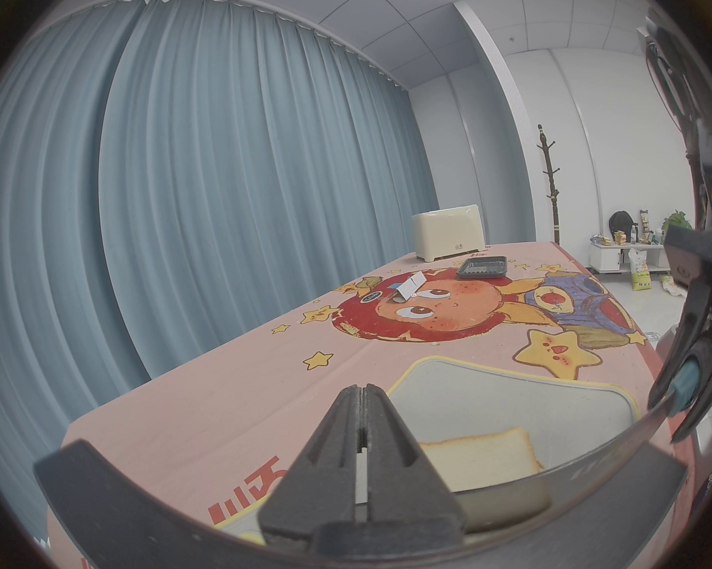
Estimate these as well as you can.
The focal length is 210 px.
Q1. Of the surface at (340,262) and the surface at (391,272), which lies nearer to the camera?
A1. the surface at (391,272)

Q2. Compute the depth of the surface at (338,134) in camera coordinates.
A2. Close to 1269 millimetres.

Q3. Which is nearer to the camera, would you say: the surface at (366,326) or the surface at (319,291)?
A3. The surface at (366,326) is in front.

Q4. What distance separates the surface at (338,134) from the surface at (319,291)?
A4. The distance is about 1129 millimetres.

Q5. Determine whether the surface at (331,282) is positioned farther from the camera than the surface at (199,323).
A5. Yes

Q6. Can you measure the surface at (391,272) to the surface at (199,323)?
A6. Roughly 769 millimetres in a straight line.

